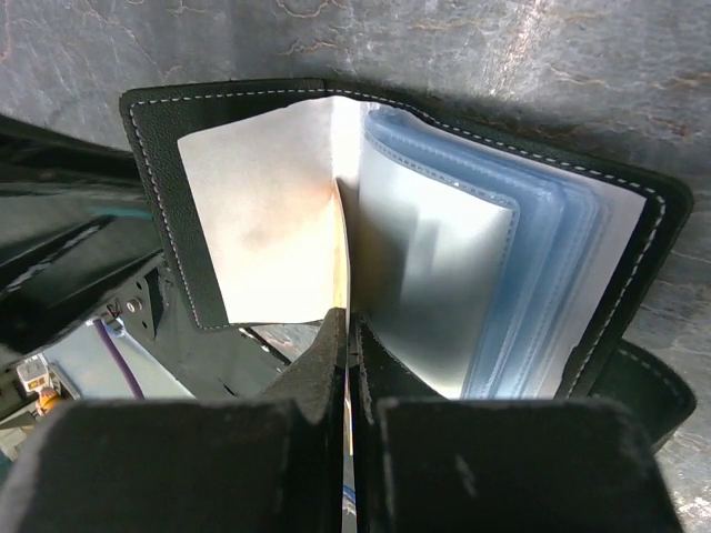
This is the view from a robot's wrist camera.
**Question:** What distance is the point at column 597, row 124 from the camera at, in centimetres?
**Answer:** 9.9

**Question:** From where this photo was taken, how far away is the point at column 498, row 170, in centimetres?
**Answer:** 10.1

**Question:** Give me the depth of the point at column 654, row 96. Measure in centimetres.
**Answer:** 9.1

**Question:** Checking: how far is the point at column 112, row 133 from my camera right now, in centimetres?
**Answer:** 23.4

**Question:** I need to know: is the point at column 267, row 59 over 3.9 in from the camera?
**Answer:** Yep.

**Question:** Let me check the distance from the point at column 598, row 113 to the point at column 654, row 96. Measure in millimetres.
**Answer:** 11

